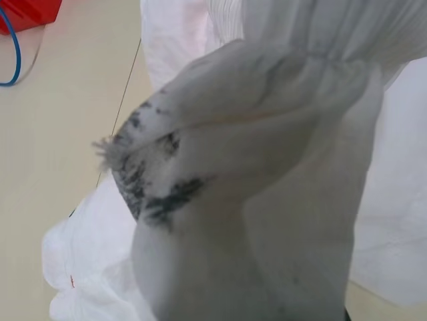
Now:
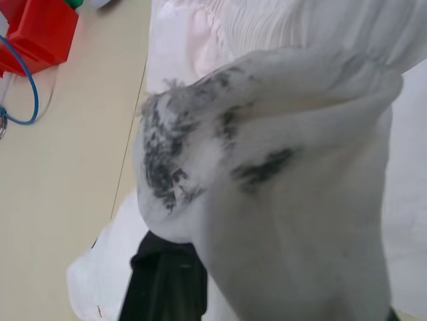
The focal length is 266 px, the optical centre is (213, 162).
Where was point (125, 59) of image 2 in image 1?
[120, 26]
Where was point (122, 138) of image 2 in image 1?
[110, 108]
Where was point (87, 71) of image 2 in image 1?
[77, 35]
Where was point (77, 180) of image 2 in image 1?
[57, 149]
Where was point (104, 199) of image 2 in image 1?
[85, 170]
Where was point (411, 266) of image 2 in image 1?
[399, 257]
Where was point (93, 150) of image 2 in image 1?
[78, 118]
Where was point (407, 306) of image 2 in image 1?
[391, 296]
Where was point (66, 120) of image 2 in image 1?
[50, 84]
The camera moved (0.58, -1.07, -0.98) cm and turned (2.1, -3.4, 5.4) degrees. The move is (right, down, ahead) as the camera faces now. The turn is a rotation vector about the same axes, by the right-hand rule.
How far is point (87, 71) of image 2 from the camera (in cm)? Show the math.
In image 1: (77, 35)
Lens distortion: small
Corrected for the turn = (77, 35) rotated by (-2.1, 3.4, -5.4) degrees = (88, 62)
Parallax in y = 62 - 71 = -9 px, too small to triangulate
Depth ≈ 39.8 cm
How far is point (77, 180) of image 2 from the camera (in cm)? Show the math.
In image 1: (57, 149)
Lens distortion: small
Corrected for the turn = (57, 149) rotated by (-2.1, 3.4, -5.4) degrees = (77, 173)
Parallax in y = 173 - 180 = -7 px, too small to triangulate
Depth ≈ 33.0 cm
